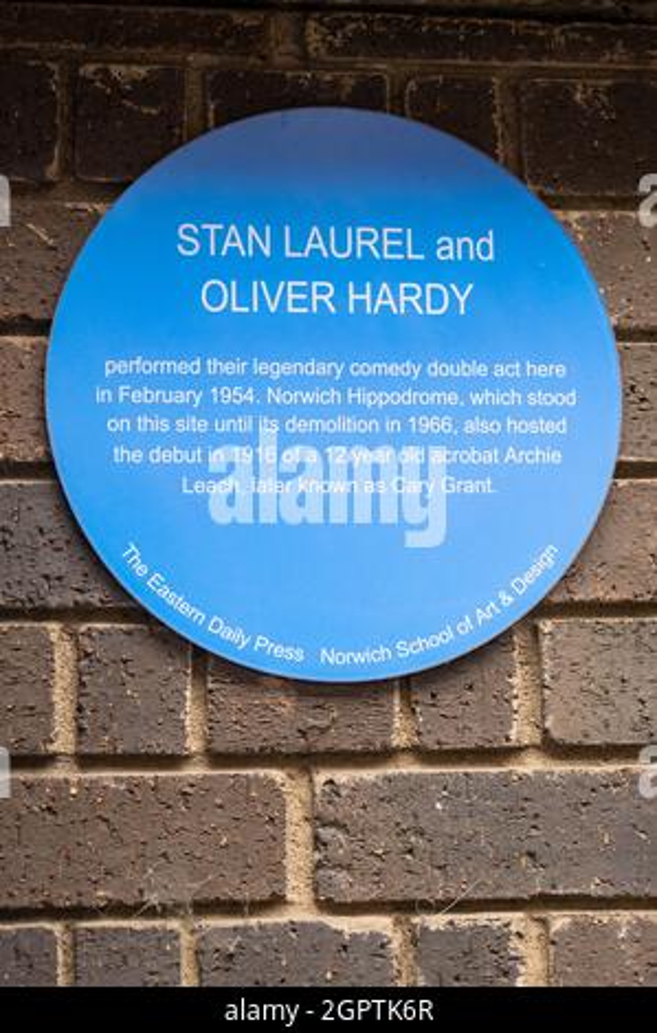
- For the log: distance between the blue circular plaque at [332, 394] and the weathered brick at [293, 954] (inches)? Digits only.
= 11.7
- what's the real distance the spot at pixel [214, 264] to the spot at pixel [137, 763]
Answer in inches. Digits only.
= 10.6
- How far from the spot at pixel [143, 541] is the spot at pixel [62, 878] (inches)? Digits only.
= 7.1
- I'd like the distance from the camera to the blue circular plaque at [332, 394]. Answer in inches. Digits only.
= 42.3
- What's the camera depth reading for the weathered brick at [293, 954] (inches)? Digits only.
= 41.4
